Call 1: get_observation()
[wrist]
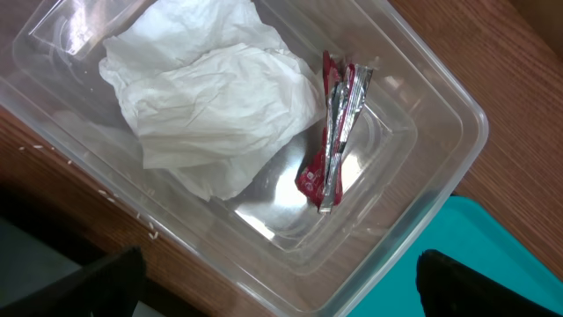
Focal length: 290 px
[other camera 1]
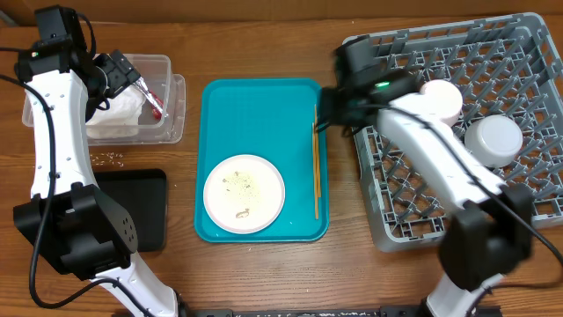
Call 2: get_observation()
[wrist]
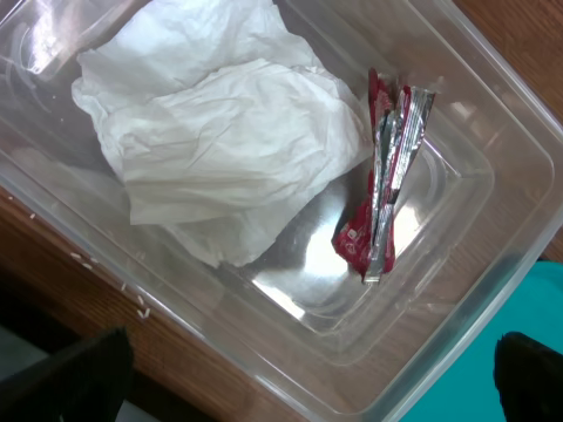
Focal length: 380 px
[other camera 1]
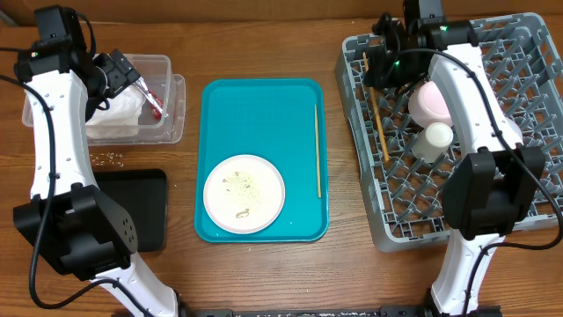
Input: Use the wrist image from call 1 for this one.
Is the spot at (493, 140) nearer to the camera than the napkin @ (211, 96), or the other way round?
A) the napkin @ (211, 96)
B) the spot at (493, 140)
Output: A) the napkin @ (211, 96)
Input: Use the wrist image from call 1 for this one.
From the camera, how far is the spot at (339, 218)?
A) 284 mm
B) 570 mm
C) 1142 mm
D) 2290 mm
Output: A) 284 mm
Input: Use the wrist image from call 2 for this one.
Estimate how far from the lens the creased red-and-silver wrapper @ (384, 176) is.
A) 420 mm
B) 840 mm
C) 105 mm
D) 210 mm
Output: D) 210 mm
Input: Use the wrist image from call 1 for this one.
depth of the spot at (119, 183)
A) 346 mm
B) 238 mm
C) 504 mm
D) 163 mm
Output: B) 238 mm
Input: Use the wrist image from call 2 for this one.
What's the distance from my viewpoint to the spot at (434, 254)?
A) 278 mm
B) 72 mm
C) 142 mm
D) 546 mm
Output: A) 278 mm
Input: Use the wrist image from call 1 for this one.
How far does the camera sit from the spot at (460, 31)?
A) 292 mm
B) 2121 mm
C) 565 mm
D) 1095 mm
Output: A) 292 mm
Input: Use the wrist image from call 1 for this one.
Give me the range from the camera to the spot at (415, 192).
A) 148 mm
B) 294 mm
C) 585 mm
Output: B) 294 mm
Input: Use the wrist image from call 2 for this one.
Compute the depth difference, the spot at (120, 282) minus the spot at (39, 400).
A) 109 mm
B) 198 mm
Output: B) 198 mm
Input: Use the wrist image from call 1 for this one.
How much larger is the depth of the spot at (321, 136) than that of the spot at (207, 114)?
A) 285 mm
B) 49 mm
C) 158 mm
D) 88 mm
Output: B) 49 mm
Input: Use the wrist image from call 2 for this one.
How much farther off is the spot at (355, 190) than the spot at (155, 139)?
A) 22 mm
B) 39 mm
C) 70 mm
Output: B) 39 mm
